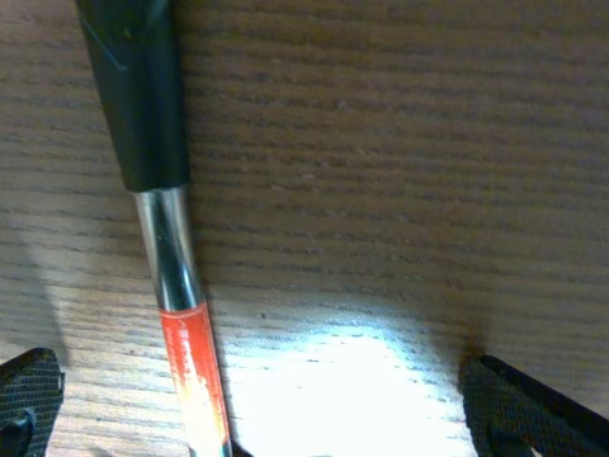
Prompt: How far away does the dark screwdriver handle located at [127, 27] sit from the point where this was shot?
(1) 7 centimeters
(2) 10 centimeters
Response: (1) 7 centimeters

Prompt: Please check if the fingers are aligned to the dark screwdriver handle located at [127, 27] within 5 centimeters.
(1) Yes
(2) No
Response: (2) No

